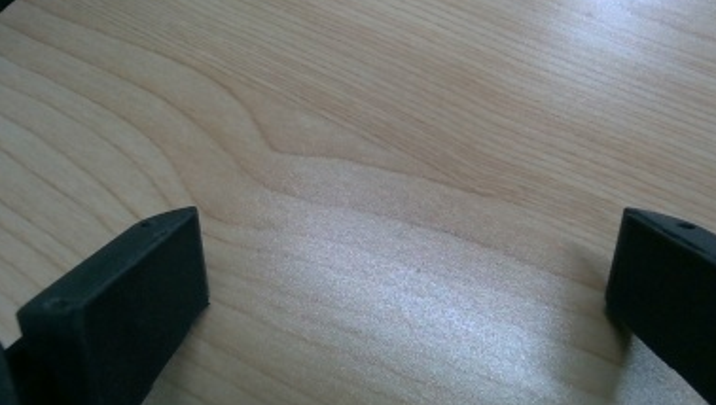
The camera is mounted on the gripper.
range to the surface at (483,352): 9 cm.
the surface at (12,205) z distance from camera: 11 cm.
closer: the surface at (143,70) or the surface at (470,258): The surface at (470,258).
